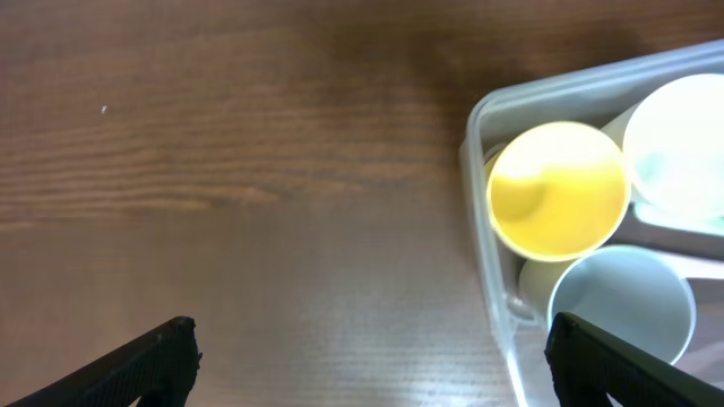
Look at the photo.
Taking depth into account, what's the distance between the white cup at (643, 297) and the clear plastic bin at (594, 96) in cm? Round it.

13cm

